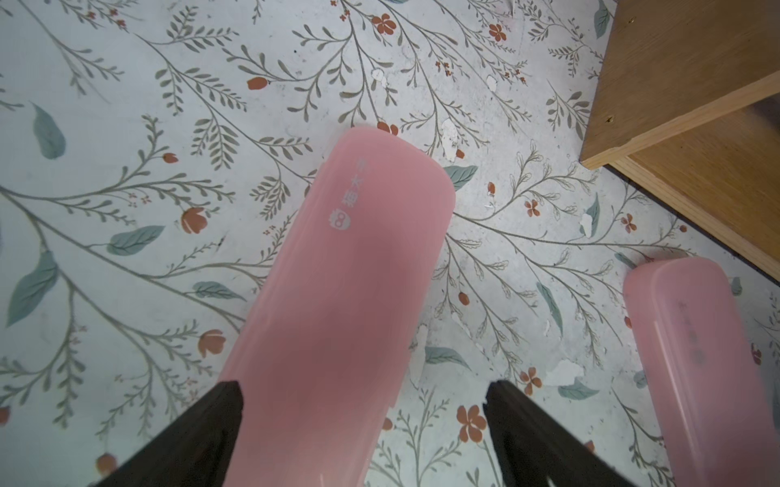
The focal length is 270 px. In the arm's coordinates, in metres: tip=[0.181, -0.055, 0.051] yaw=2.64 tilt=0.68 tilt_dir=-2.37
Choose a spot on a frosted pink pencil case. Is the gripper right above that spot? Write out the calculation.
Frosted pink pencil case: pixel (318, 359)
Going straight down, the gripper lands at: (353, 365)
Error right in the picture ~ -0.017 m
Error up in the picture ~ 0.003 m
Picture right, in the arm's axes = (cos(yaw), sin(yaw)) = (cos(2.64), sin(2.64)) = (-0.877, 0.481)
Picture up, in the arm's axes = (-sin(yaw), cos(yaw)) = (-0.481, -0.877)
Move = error right * picture right + error up * picture up = -0.017 * (-0.877, 0.481) + 0.003 * (-0.481, -0.877) = (0.013, -0.011) m
New position = tip + move = (0.181, -0.055) + (0.013, -0.011) = (0.194, -0.066) m
Distance to move = sqrt(0.013**2 + (-0.011)**2) = 0.017 m
Lined up (within 0.02 m)? 0.017 < 0.02, so yes
